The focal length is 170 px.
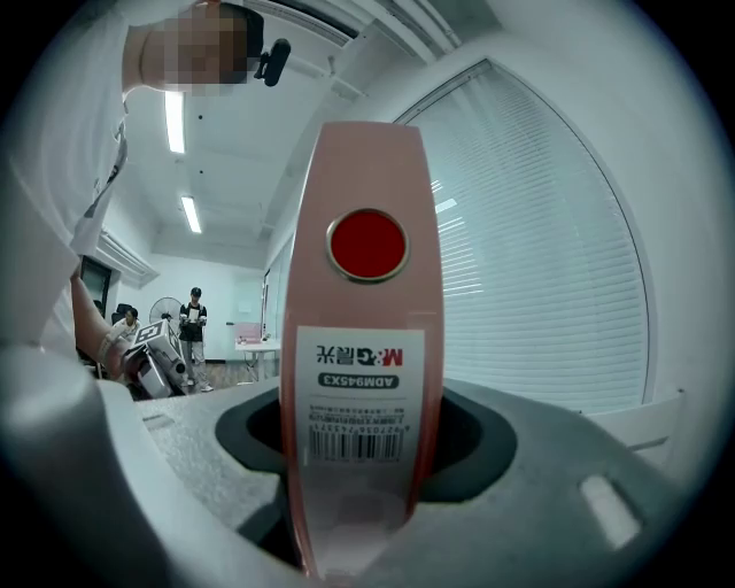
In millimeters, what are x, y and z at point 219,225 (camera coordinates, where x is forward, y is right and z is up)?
(3306, -3503, 1582)

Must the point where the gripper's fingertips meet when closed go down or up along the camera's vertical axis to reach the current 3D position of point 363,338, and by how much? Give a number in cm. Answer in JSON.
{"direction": "up", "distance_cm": 3.4}

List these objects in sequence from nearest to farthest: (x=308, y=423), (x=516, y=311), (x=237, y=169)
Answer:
1. (x=308, y=423)
2. (x=516, y=311)
3. (x=237, y=169)

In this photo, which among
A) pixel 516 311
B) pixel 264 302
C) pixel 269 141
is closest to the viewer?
pixel 516 311

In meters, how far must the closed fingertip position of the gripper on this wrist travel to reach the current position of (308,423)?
0.046

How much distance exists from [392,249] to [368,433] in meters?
0.084

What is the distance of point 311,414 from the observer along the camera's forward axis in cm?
6.6

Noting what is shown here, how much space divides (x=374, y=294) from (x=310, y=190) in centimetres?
6.4

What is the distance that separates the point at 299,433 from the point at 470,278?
24.47 inches

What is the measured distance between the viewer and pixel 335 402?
0.216 ft

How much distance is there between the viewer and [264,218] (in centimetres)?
332.2

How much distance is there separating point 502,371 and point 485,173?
0.679 m

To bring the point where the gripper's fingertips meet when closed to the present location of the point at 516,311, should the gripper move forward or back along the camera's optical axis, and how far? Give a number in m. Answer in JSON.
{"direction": "forward", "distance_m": 0.307}

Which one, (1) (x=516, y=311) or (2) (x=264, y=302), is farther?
(2) (x=264, y=302)

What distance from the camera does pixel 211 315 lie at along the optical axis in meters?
3.297

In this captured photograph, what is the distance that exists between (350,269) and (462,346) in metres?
0.601

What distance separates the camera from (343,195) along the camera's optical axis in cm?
8.2

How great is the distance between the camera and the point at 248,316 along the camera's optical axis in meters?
3.714

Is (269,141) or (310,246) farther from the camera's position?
(269,141)

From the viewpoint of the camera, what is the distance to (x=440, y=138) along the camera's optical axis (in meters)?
0.642

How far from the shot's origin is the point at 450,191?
0.607 metres

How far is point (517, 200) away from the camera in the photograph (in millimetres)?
412

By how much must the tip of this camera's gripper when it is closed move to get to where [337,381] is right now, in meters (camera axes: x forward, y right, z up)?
(-0.040, -0.005, 0.016)

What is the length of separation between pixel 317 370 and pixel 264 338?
2.748 m

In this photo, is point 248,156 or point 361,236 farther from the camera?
point 248,156

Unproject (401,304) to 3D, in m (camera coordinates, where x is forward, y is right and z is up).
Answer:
(0.077, 0.016, -0.006)

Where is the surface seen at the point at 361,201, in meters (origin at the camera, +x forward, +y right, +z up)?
(0.081, -0.002, 0.045)
